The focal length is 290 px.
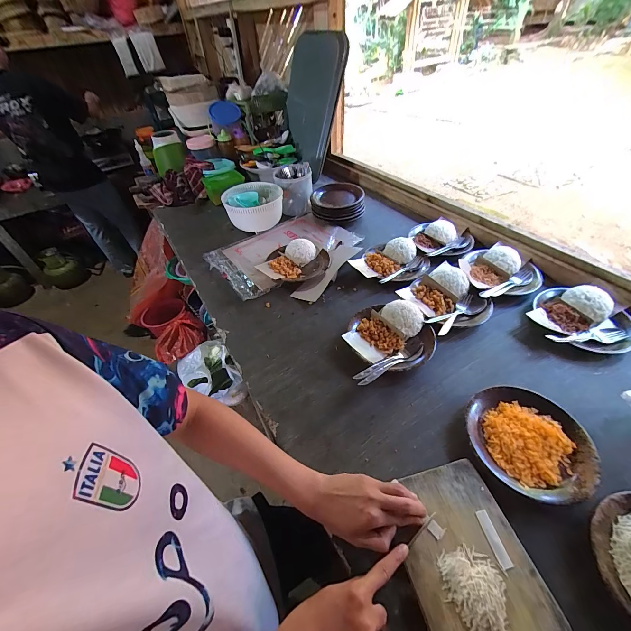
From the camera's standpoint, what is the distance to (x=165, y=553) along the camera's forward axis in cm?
26.4

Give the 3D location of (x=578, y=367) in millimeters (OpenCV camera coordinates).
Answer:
(532, 105, 582)

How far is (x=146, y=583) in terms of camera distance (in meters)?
0.224

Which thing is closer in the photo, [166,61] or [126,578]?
[126,578]

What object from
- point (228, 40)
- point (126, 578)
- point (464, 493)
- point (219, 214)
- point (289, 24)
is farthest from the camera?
point (228, 40)

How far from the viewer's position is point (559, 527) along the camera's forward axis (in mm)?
397

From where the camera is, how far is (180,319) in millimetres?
1604

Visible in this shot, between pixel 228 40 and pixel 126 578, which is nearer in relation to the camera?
pixel 126 578

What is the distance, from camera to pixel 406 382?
1.913 feet

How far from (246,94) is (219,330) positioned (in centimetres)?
124.8

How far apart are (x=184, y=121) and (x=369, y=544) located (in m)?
1.632

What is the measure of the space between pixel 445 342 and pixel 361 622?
0.493 meters

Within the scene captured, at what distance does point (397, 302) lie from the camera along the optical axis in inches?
26.74

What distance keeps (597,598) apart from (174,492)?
1.723 ft

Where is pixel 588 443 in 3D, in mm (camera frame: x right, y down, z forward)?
(438, 206, 461)

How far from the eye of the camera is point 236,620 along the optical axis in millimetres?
314

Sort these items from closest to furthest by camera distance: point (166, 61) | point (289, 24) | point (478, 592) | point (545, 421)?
1. point (478, 592)
2. point (545, 421)
3. point (289, 24)
4. point (166, 61)

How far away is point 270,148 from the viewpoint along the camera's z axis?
1.280 meters

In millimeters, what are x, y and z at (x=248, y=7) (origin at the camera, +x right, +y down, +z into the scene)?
(-307, -1419, 1323)

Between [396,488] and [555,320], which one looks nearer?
[396,488]

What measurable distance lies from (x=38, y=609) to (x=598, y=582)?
57.3cm

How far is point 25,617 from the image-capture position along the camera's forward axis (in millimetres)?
153

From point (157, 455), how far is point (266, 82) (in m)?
1.561
